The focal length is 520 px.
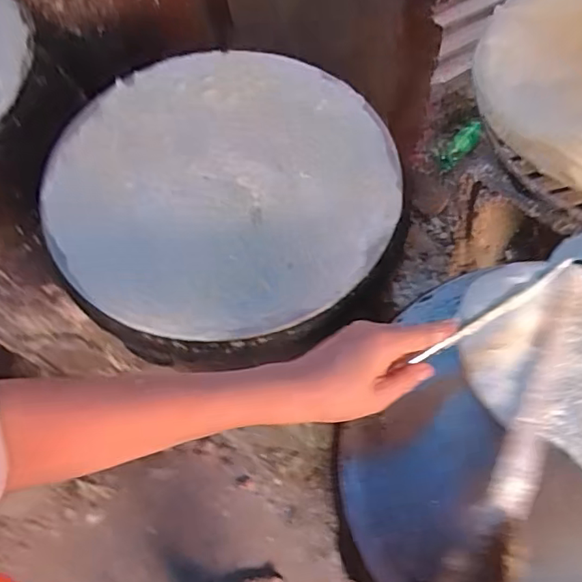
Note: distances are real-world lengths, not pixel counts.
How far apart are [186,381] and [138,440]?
49mm

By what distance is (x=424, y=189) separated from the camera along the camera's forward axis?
156.3cm

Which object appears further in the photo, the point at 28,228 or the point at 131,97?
the point at 28,228

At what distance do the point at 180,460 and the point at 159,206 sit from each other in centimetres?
89.3

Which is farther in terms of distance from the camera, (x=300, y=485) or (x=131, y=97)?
(x=300, y=485)

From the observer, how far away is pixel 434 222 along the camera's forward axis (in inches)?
59.48

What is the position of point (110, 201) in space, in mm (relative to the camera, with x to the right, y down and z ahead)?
(-174, -81, 634)

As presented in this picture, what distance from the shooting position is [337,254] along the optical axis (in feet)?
1.840

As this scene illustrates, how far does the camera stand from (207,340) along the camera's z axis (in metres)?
0.542

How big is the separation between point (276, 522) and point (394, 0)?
1.177 m

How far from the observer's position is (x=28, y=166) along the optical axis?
0.778 meters

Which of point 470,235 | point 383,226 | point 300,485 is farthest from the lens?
point 300,485

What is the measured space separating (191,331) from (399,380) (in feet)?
0.764

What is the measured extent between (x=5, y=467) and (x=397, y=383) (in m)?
0.258

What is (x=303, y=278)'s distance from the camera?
1.803ft

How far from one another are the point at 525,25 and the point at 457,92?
3.741 feet

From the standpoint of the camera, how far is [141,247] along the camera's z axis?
1.981 feet

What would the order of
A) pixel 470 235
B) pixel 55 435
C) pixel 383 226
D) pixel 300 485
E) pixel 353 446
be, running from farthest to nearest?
pixel 300 485 → pixel 470 235 → pixel 383 226 → pixel 353 446 → pixel 55 435

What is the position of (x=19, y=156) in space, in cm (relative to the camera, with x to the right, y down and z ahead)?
(-30.9, -14.6, 77.3)

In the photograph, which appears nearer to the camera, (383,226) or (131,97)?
(383,226)

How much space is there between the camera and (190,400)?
0.376 metres

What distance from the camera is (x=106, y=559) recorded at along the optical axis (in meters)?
1.253

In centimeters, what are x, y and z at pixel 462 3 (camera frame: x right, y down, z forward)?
(49.0, -75.8, 151.6)
